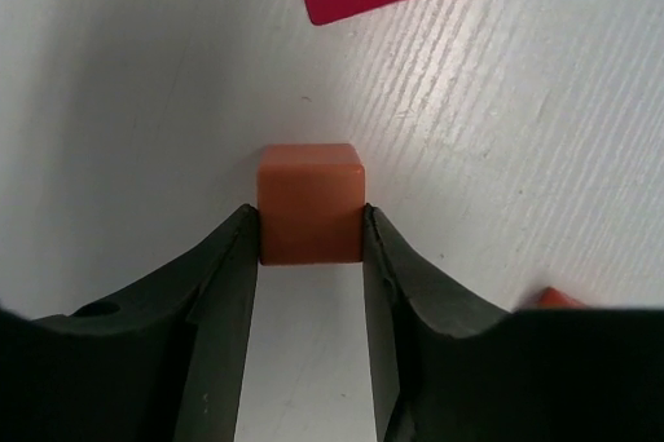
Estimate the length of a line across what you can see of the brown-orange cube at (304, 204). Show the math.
Physical size: about 3.0 cm
Edges: (258, 204), (364, 204)
Apparent size = 364 - 258 = 106 px
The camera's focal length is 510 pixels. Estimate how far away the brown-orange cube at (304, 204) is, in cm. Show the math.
Distance = focal length * physical size / apparent size = 510 * 3.0 / 106 = 14.4 cm
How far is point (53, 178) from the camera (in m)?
0.16
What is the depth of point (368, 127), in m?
0.17
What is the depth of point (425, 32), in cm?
15.9
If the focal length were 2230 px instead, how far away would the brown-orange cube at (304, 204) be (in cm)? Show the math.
Distance = focal length * physical size / apparent size = 2230 * 3.0 / 106 = 63.1 cm
